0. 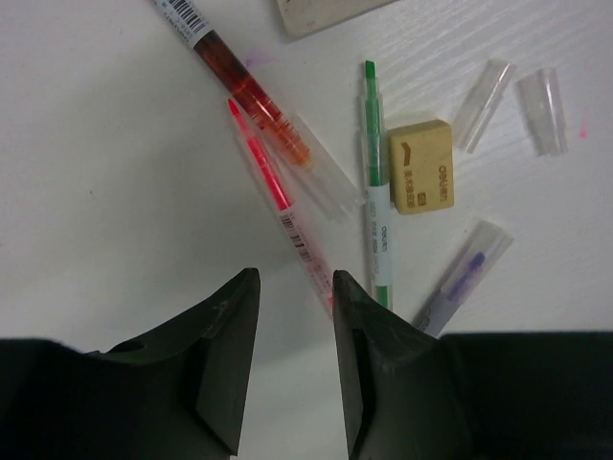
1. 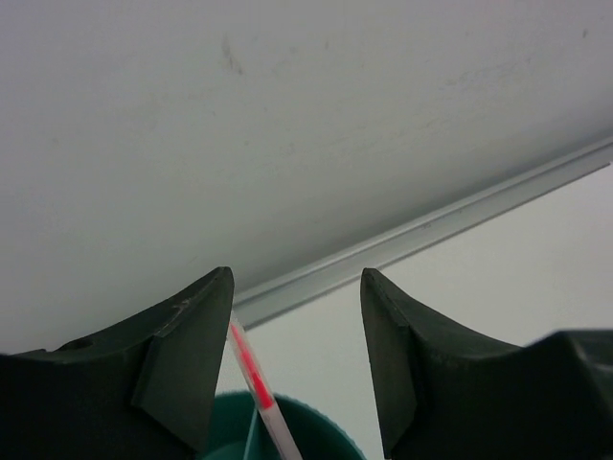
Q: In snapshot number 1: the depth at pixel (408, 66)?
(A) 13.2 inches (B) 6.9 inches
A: A
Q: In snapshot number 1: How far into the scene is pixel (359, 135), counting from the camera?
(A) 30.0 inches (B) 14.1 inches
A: B
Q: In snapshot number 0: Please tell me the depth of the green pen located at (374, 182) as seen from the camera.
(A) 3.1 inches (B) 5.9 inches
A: B
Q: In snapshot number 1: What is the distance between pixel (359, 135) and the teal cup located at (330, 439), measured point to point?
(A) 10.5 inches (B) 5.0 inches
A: A
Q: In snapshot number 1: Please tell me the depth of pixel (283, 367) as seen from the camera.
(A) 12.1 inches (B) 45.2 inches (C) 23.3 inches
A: A
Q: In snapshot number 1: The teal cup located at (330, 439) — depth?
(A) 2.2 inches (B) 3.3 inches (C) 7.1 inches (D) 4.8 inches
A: C
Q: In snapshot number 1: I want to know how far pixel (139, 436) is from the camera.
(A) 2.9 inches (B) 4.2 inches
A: A
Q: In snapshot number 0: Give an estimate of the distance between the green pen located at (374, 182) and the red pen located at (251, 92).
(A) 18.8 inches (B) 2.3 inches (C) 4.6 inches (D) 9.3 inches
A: B
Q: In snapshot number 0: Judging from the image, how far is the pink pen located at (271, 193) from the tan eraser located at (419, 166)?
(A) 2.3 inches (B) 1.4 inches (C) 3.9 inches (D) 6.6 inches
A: A
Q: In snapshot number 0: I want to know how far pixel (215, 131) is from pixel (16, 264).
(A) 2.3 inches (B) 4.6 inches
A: B
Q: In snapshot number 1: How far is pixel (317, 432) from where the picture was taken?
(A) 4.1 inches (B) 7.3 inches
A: B
